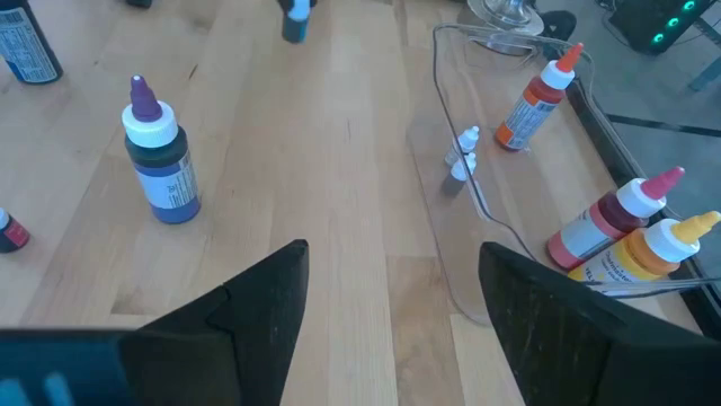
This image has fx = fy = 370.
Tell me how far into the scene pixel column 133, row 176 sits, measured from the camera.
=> Somewhere near 0.286 meters.
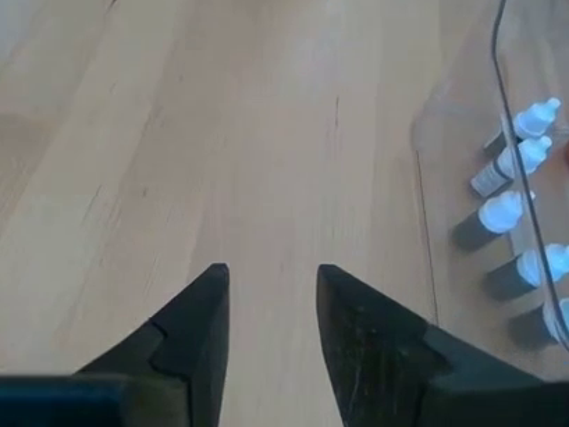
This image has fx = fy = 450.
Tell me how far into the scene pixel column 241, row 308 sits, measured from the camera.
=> Somewhere near 0.215 meters.
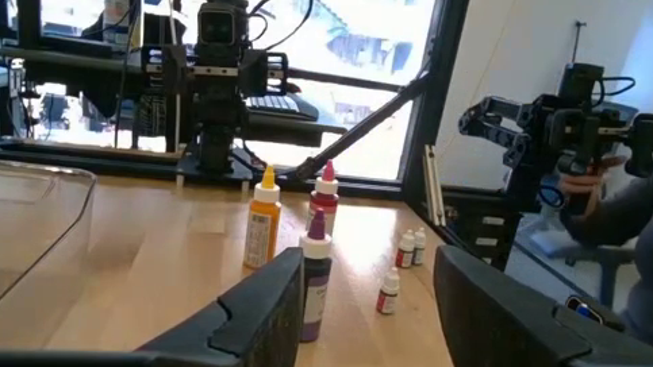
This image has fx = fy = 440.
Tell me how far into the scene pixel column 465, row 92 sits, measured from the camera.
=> Somewhere near 3.001 meters.
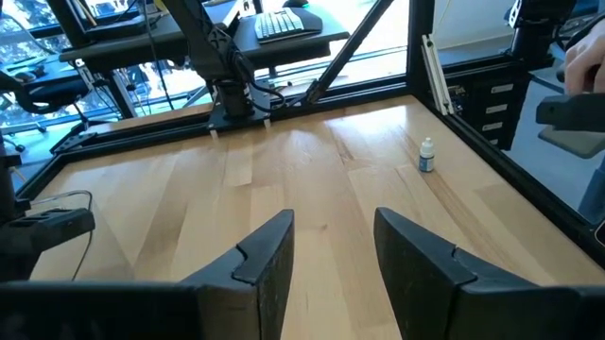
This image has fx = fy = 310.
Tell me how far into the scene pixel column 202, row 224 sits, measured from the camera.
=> Somewhere near 0.403 meters.
